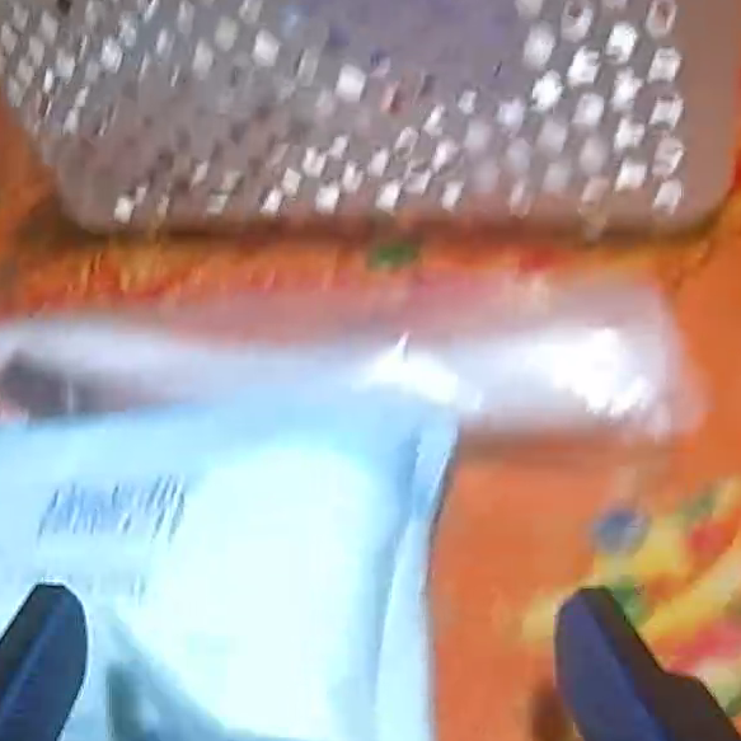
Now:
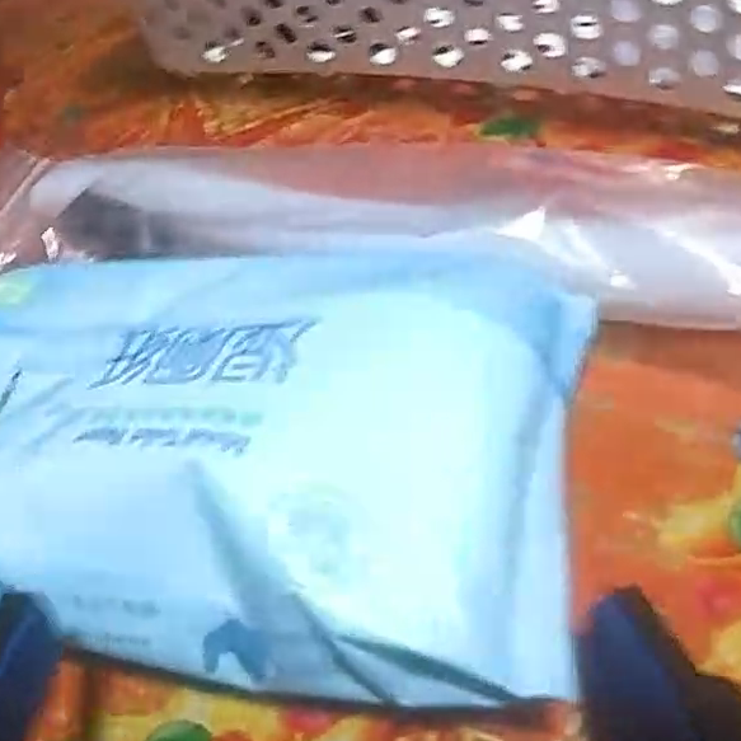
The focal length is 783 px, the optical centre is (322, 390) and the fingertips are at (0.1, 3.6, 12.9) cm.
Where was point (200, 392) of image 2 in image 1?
[114, 540]
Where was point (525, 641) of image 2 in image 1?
[387, 730]
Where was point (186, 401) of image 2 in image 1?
[103, 549]
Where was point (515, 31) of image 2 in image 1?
[385, 167]
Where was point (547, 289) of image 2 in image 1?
[405, 422]
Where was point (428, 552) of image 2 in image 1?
[304, 663]
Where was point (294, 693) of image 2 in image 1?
out of view
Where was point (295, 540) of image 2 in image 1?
[197, 662]
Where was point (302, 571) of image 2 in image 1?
[202, 687]
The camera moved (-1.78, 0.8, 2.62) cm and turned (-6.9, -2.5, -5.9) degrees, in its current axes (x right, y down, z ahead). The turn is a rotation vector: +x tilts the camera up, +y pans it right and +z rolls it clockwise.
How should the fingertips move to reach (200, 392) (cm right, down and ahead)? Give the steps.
In image 1: (114, 540)
Lens distortion: too large to triangulate
Depth ≈ 13.5 cm
Right of the camera = (x − centre x) × depth / focal length = (200 − 322) × 13.5 / 783 = -2.1 cm
Down from the camera = (y − centre y) × depth / focal length = (392 − 390) × 13.5 / 783 = 0.0 cm
From the fingertips = (right, down, depth) − fingertips = (-2.1, 0.0, 13.5) − (0.1, 3.6, 12.9) = (-2.2, -3.6, 0.6) cm
Between the fingers? no
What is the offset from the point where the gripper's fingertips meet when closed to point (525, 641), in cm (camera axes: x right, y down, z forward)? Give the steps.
In image 1: (387, 730)
Lens distortion: large, but it has little effect on this depth
Corrected for the turn = (387, 730) rotated by (6.9, 2.5, 5.9) degrees = (389, 630)
Shift in x = 389 − 525 = -136 px
Pixels from centre = 389 − 322 = 67 px
Depth = (focal length × move right − pixels from centre × move ahead) / shift = (783 × (-1.78) − 67 × 2.62) / (-136) = (-1393.74 − 175.54) / (-136) = -1569.28 / (-136) = 11.5 cm
Right of the camera ≈ 3.2 cm
Down from the camera ≈ 3.9 cm
From the fingertips = (right, down, depth) − fingertips = (3.2, 3.9, 11.5) − (0.1, 3.6, 12.9) = (3.1, 0.3, -1.4) cm
Between the fingers? maybe
